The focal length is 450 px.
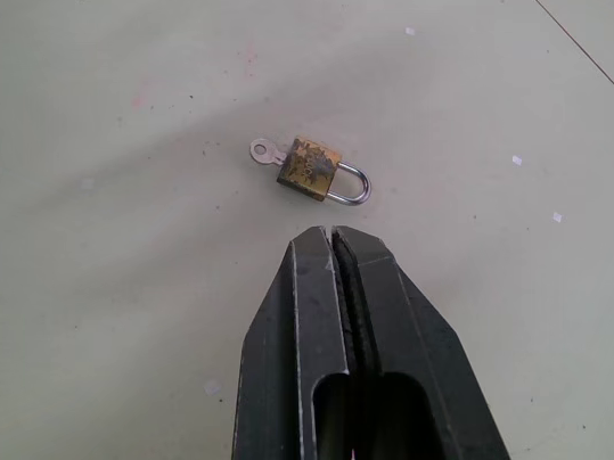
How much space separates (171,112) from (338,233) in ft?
0.452

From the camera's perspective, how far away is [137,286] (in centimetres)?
15.9

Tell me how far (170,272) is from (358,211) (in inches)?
3.19

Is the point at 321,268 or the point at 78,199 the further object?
the point at 78,199

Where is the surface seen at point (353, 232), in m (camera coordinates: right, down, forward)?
(0.009, 0.001, 0.085)

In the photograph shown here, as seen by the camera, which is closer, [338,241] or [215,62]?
[338,241]

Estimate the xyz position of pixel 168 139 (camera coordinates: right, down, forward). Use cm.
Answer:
(-5.9, -3.9, 18.9)

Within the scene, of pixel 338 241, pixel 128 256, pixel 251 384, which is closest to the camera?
pixel 251 384

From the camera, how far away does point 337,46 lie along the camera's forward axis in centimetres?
23.3

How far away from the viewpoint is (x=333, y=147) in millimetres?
205

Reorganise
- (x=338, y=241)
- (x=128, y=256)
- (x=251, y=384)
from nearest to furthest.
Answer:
1. (x=251, y=384)
2. (x=338, y=241)
3. (x=128, y=256)

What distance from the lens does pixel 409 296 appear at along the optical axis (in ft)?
0.227

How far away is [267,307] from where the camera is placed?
6.9 centimetres

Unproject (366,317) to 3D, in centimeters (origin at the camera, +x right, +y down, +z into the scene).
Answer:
(0.9, 1.3, 6.6)

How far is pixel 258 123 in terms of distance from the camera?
0.202 meters

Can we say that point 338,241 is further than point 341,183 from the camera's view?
No

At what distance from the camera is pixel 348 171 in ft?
0.655

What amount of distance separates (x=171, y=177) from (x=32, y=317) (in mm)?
72

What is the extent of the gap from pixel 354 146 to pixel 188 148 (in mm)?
74

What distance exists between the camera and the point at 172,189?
18.0 cm

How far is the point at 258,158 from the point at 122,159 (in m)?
0.056

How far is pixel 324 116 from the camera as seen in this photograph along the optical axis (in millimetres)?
211

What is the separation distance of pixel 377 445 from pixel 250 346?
0.023 metres
